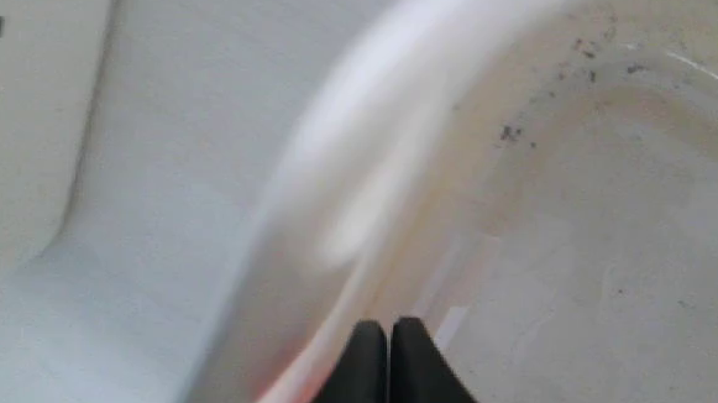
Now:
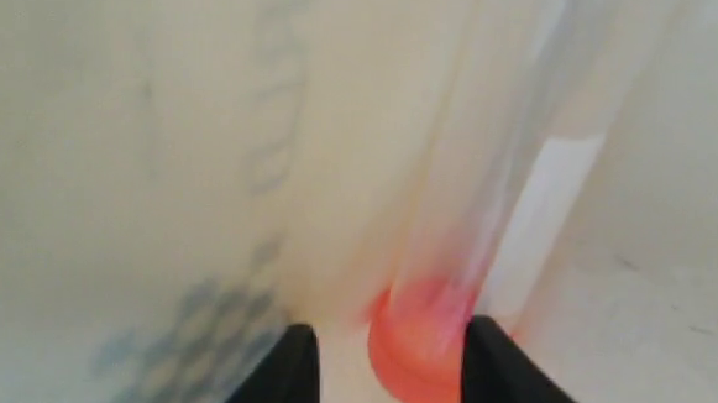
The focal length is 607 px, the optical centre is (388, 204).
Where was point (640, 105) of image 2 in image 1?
[456, 281]
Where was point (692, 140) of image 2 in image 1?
[479, 300]
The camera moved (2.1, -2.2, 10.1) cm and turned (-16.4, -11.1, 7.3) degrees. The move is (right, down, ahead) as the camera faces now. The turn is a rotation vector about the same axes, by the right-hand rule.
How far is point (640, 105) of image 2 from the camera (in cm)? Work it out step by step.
Same point in image 1: (456, 281)
Lens distortion: small
Corrected for the turn = (456, 281) rotated by (16.4, 11.1, -7.3) degrees = (579, 88)
Disparity in x = 579 − 640 = -61 px
Pixels from centre = 579 − 388 = 191 px
Depth = (focal length × move right − pixels from centre × move ahead) ÷ disparity = (607 × 2.1 − 191 × 10.1) ÷ (-61) = (1274.7 − 1929.1) ÷ (-61) = -654.4 ÷ (-61) = 10.7 cm
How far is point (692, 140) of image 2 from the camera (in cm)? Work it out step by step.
Same point in image 1: (479, 300)
Lens distortion: small
Corrected for the turn = (479, 300) rotated by (16.4, 11.1, -7.3) degrees = (606, 104)
Disparity in x = 606 − 692 = -86 px
Pixels from centre = 606 − 388 = 218 px
Depth = (focal length × move right − pixels from centre × move ahead) ÷ disparity = (607 × 2.1 − 218 × 10.1) ÷ (-86) = (1274.7 − 2201.8) ÷ (-86) = -927.1 ÷ (-86) = 10.8 cm
